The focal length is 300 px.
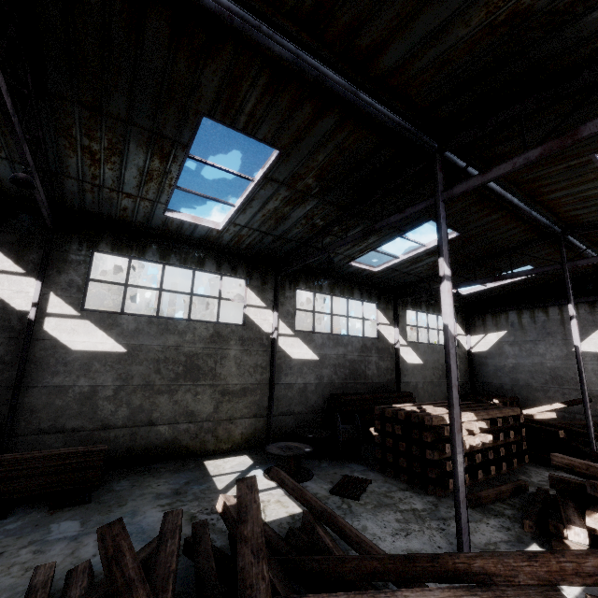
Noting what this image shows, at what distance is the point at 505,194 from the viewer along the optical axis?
30.0ft

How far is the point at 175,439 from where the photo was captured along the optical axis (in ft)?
34.0

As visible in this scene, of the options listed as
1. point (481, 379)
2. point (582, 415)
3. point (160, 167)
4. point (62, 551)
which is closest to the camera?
point (62, 551)

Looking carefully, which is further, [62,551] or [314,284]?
[314,284]

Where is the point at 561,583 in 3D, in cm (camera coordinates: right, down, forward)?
(225, 244, 256)

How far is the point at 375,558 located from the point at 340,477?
6.25 meters

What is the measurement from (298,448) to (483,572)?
23.5ft

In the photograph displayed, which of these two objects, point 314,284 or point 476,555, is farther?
point 314,284

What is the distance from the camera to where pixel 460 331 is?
21266mm

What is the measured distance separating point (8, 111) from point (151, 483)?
8897 millimetres

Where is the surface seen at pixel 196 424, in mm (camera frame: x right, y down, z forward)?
(-3705, 4551, 10828)

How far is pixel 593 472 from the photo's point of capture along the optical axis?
5.73m

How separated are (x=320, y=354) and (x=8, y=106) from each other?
12499 mm

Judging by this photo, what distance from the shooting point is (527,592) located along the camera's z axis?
9.02 feet

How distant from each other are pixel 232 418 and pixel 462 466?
27.0 feet

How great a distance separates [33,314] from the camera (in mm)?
8648

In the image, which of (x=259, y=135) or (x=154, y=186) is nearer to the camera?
(x=259, y=135)

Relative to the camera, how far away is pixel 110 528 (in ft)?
9.70

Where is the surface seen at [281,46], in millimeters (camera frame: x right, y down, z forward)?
(-287, -4190, 4957)

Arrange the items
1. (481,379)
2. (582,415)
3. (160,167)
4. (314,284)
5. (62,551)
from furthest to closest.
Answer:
(481,379) > (582,415) > (314,284) > (160,167) > (62,551)

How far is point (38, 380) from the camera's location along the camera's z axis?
342 inches

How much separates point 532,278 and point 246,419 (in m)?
17.0

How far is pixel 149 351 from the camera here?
1035cm
